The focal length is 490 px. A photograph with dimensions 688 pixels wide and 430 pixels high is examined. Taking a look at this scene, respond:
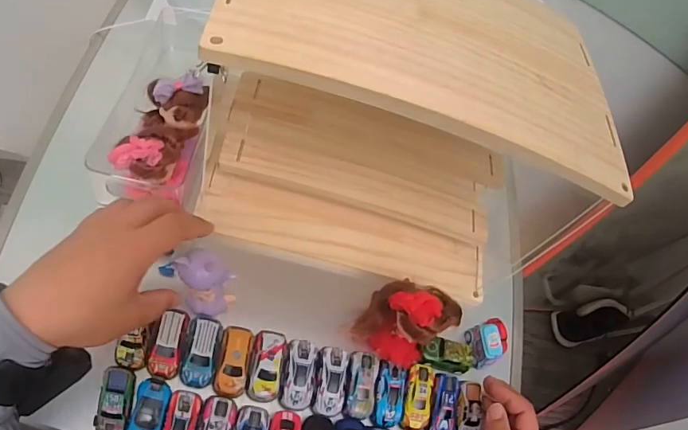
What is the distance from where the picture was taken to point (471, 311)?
0.527 m

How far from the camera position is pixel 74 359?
11.74 inches

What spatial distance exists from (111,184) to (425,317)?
12.15 inches

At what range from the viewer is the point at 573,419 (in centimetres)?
130.7

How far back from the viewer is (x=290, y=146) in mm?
495

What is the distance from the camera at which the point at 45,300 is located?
0.253 meters

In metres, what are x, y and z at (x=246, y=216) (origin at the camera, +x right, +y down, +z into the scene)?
(-0.099, 0.002, 0.496)

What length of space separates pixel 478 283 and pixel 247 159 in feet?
0.936

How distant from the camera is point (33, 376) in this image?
0.887ft

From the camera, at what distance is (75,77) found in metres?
0.532

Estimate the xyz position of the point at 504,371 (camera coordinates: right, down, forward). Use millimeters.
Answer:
(188, 163, 512)

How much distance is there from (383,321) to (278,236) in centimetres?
13.6

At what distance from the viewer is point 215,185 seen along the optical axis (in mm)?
500

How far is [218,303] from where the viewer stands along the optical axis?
431mm

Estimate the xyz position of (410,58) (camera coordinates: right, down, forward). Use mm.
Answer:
(49, -104, 316)
